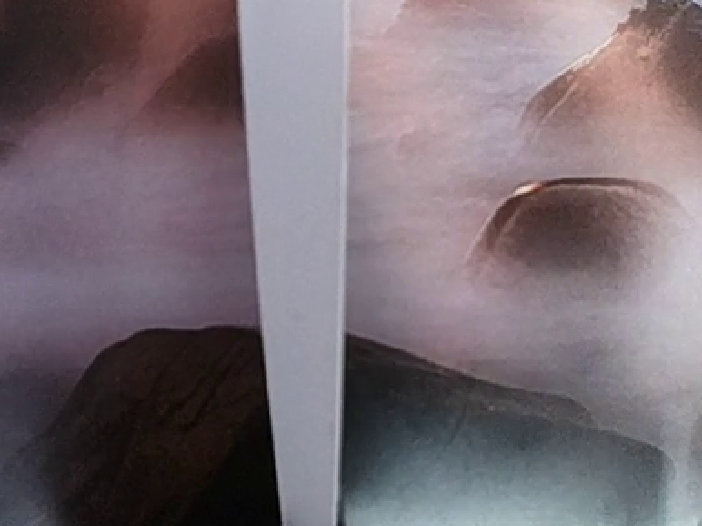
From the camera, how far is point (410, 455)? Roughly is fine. approximately 0.10 meters
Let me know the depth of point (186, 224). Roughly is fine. approximately 0.09 meters
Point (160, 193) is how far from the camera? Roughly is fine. approximately 0.09 meters
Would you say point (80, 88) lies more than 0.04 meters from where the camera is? yes
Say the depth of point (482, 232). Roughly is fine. approximately 0.10 meters
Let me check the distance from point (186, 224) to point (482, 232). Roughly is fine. approximately 0.05 meters
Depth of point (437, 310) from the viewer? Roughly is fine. approximately 0.10 meters
